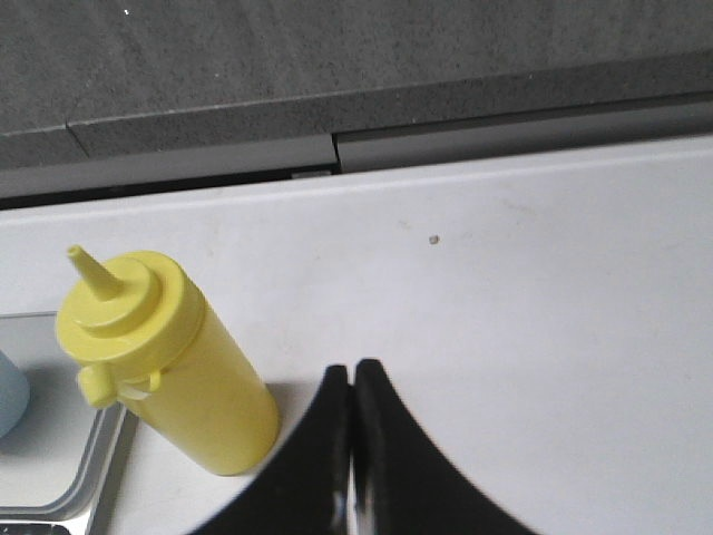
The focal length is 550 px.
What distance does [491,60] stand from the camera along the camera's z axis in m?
0.44

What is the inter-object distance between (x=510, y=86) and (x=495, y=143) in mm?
77

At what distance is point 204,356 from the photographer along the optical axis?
261 millimetres

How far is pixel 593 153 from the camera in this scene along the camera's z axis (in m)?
0.49

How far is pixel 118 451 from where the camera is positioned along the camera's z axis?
0.38m

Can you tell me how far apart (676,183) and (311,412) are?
1.501ft

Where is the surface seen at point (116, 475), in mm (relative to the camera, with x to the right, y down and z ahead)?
(-157, 146, 367)

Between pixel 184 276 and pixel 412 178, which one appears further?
pixel 412 178

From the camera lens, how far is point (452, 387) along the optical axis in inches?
14.65

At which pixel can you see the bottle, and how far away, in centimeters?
(168, 357), 24.1 centimeters

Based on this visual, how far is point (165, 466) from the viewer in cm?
36.7

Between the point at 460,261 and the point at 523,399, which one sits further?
the point at 460,261

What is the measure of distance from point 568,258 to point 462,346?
0.367ft

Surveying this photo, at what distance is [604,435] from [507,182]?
22.6cm

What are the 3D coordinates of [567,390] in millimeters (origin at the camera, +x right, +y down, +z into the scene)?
(139, 88, 358)

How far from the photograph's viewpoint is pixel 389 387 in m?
0.10

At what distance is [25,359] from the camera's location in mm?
396

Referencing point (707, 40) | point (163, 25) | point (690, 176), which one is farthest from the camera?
point (163, 25)
